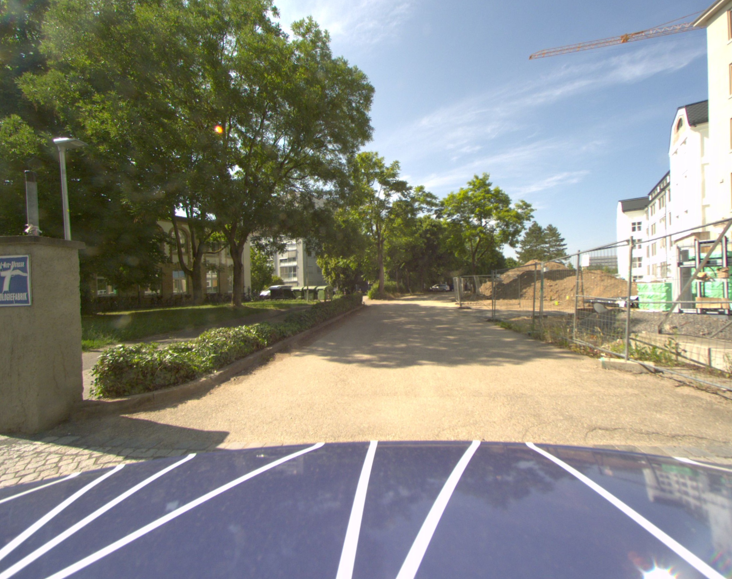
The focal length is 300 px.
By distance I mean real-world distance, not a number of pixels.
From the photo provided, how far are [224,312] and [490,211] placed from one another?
2379 cm

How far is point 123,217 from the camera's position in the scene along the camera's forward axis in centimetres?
1043

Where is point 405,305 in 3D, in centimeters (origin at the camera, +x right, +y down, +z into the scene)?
(289, 118, 2187)

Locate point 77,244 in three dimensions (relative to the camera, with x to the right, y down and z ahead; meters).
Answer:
(-10.32, -1.60, 11.17)

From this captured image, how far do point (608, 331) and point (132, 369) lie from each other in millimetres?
11098

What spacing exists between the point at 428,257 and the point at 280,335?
1374 inches

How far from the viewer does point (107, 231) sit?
10.2 meters

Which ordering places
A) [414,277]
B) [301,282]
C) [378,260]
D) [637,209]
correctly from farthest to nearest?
[637,209] → [301,282] → [414,277] → [378,260]

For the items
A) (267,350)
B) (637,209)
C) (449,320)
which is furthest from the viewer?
(637,209)

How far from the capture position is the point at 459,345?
7497 mm

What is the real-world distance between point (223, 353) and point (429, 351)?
13.8 ft

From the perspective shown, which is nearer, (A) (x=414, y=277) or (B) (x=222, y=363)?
(B) (x=222, y=363)

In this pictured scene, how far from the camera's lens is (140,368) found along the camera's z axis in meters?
4.01

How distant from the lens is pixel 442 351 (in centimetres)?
680

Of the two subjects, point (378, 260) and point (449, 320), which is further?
point (378, 260)

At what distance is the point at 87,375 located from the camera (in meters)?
3.58

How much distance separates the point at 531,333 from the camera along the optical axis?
26.5 ft

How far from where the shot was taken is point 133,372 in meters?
3.80

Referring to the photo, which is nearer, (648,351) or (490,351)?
(648,351)

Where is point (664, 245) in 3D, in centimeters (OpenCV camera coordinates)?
(391, -57, 385)

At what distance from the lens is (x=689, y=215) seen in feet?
102

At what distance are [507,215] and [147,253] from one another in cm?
2516

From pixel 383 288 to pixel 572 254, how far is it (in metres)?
68.0
